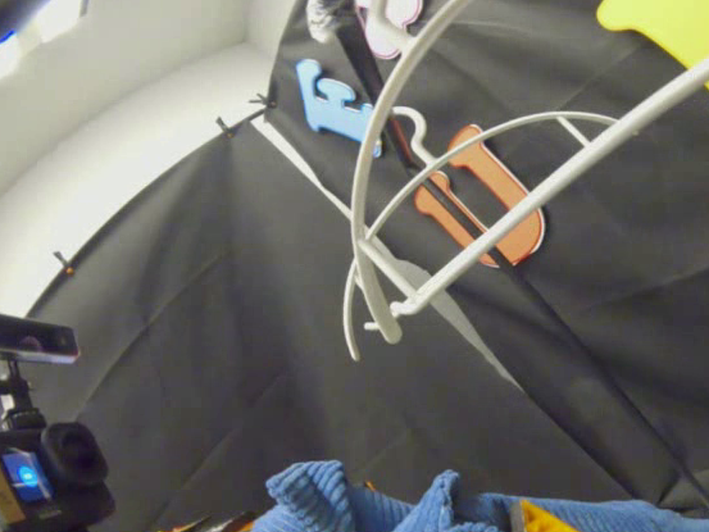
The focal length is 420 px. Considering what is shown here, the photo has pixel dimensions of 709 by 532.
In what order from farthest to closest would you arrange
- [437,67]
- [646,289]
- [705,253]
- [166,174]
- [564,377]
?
1. [166,174]
2. [564,377]
3. [437,67]
4. [646,289]
5. [705,253]

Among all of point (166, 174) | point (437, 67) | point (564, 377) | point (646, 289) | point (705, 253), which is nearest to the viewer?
point (705, 253)

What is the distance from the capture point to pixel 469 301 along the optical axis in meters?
1.021

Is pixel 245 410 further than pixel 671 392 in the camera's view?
Yes

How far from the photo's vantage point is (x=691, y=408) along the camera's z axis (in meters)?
0.599

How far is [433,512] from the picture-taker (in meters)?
0.105

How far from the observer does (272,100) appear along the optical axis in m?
1.146

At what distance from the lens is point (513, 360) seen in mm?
1040

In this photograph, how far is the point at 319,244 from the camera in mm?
1005

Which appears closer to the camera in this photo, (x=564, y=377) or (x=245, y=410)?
(x=564, y=377)

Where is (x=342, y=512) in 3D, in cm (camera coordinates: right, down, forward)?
(-1.0, 9.0, 11.4)

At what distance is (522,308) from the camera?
2.947ft

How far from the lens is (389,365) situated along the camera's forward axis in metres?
1.021

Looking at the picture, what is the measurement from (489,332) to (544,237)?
0.433 meters

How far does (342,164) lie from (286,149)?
24.0cm

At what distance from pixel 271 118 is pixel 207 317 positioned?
738 mm

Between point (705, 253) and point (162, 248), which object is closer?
point (705, 253)

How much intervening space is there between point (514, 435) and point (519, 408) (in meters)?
0.092

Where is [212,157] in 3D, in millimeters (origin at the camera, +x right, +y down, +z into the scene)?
(-451, -381, 1154)

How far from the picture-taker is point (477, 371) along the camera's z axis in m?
1.015

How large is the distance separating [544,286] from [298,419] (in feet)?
3.077

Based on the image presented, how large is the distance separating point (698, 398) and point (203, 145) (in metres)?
1.497

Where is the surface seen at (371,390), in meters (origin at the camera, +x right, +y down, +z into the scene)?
(0.036, 0.376, 1.062)
